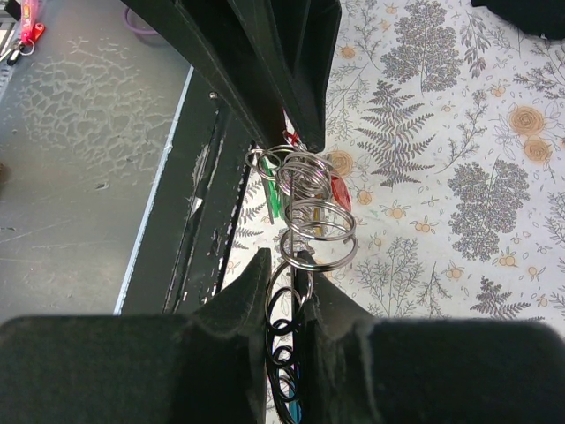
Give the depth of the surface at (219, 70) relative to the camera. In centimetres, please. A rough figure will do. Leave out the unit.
16
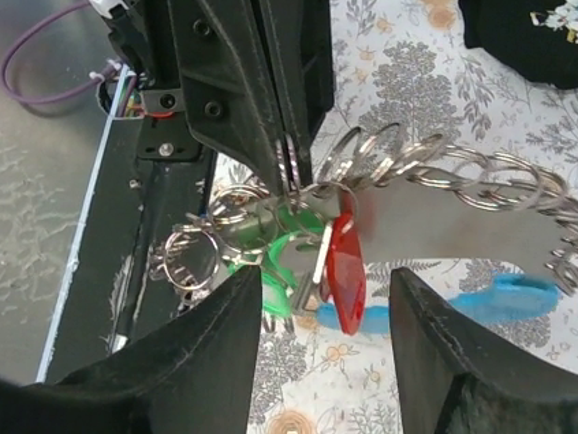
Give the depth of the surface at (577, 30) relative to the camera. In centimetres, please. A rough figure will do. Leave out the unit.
52
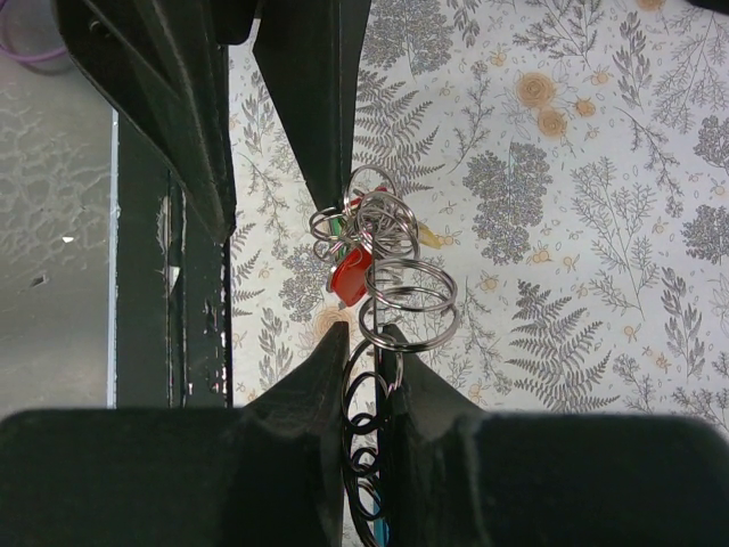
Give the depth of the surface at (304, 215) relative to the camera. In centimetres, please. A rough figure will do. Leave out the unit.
47
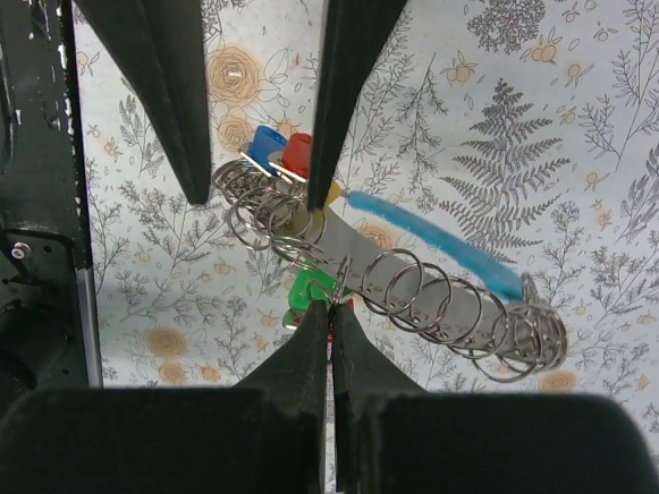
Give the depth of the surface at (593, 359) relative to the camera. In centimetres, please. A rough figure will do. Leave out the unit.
45
